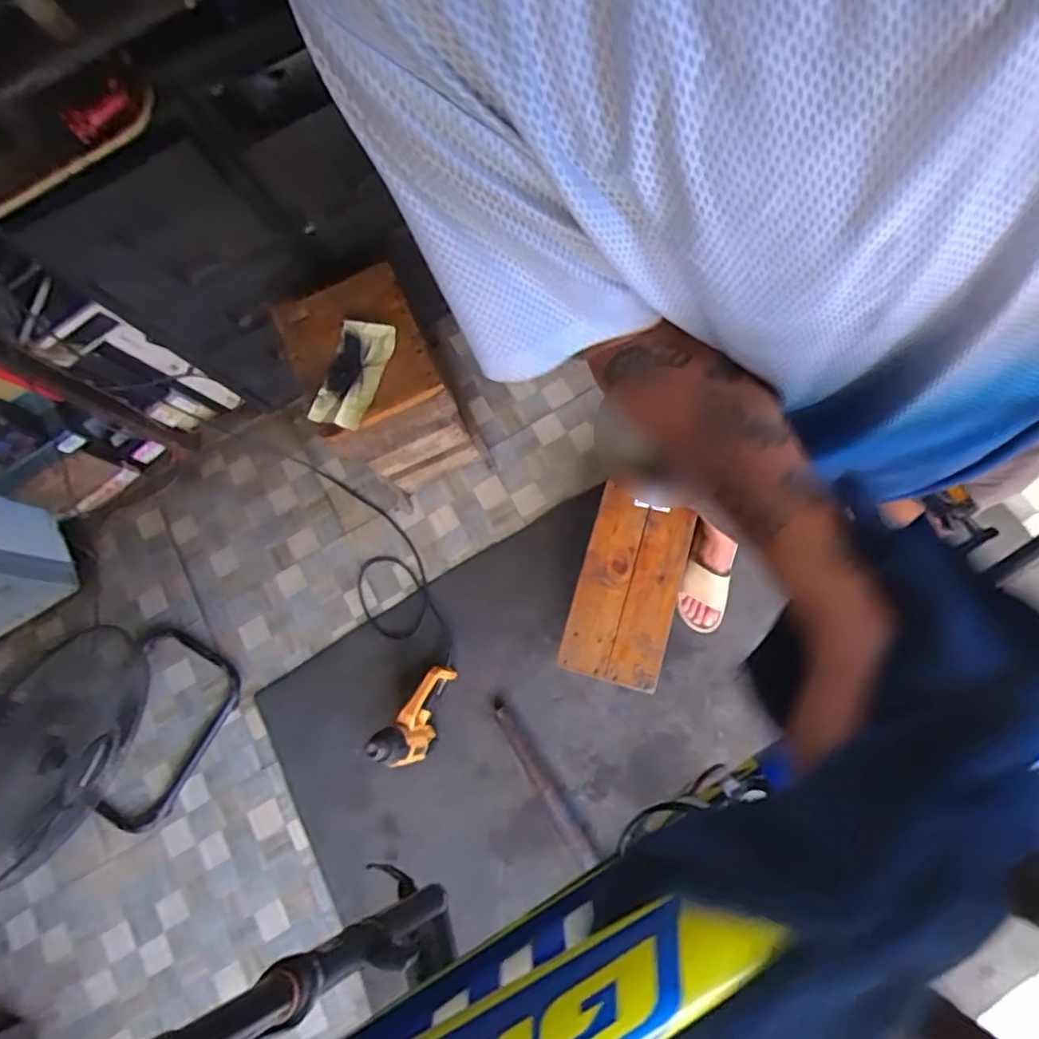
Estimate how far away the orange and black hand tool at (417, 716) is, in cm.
136.2
